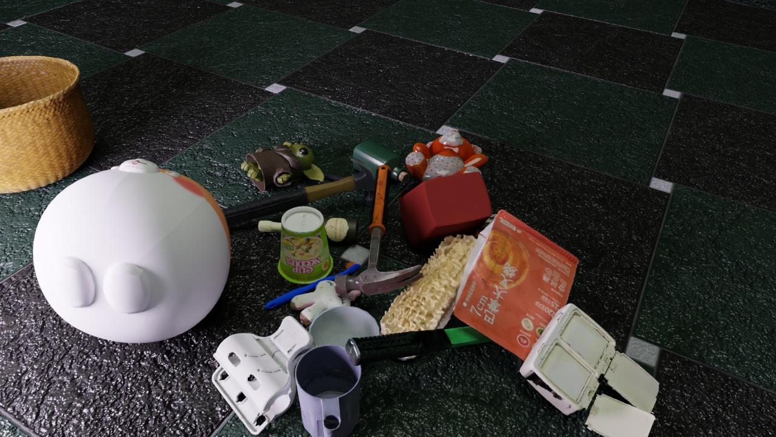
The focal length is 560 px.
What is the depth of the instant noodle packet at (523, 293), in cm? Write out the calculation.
Opposite edges: (545, 236), (483, 334)
True size parallel to the image plane ≈ 18.1 cm
Size in pixels = sqrt((545 - 483)^2 + (334 - 236)^2) = 116 px
Distance from the camera = focal length * true size / size in pixels = 560 * 18.1 / 116 = 87.4 cm
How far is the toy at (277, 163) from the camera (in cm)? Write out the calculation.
Opposite edges: (240, 168), (314, 156)
True size parallel to the image plane ≈ 15.7 cm
Size in pixels = sqrt((314 - 240)^2 + (168 - 156)^2) = 75 px
Distance from the camera = focal length * true size / size in pixels = 560 * 15.7 / 75 = 117.2 cm
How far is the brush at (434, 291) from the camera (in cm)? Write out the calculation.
Opposite edges: (472, 235), (392, 333)
True size parallel to the image plane ≈ 20.8 cm
Size in pixels = sqrt((472 - 392)^2 + (333 - 235)^2) = 127 px
Distance from the camera = focal length * true size / size in pixels = 560 * 20.8 / 127 = 91.7 cm
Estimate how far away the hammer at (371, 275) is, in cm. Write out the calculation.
Opposite edges: (388, 165), (339, 294)
True size parallel to the image plane ≈ 24.3 cm
Size in pixels = sqrt((388 - 339)^2 + (294 - 165)^2) = 138 px
Distance from the camera = focal length * true size / size in pixels = 560 * 24.3 / 138 = 98.6 cm
